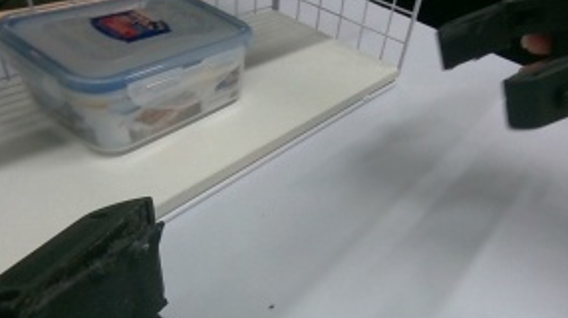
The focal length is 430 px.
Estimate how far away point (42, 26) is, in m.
0.23
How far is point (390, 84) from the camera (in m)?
0.39
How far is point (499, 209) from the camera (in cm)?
29.3
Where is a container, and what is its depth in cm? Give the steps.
Location: (124, 68)
Edge pixels: (28, 91), (245, 52)
Apparent size = √((245 - 28)² + (91 - 52)²) = 220 px
True size ≈ 12.2 cm
Depth = focal length · true size / apparent size = 430 · 12.2 / 220 = 23.8 cm
